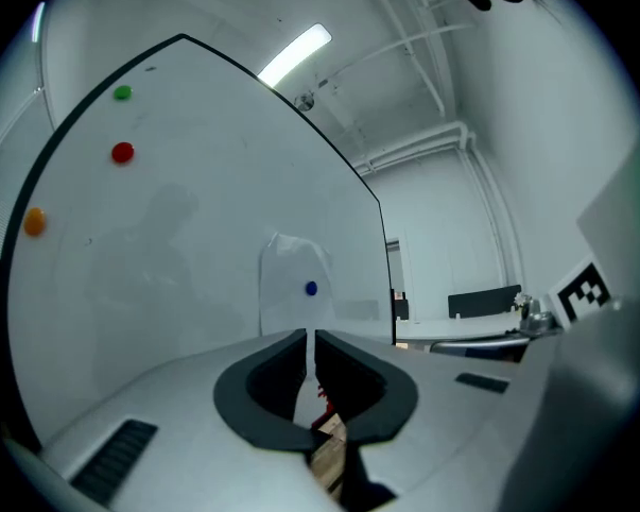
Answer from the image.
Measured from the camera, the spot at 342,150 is 241.2 cm away.
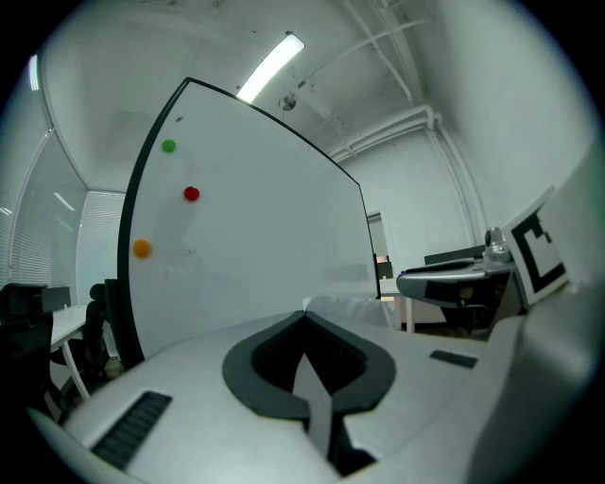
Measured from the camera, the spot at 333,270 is 53.2 cm away.
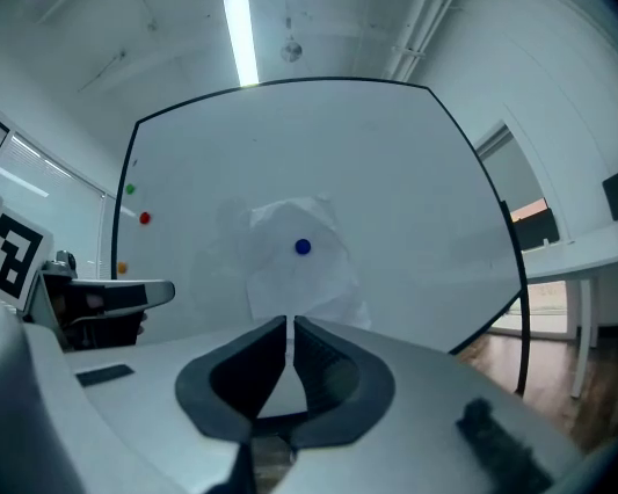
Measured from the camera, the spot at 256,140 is 36.6 cm away.
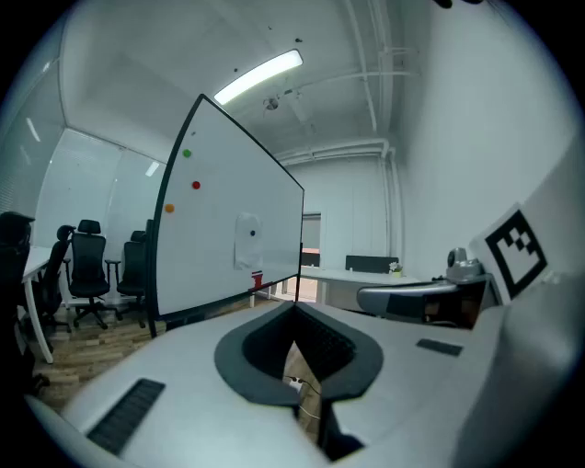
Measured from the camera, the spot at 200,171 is 44.0 cm away.
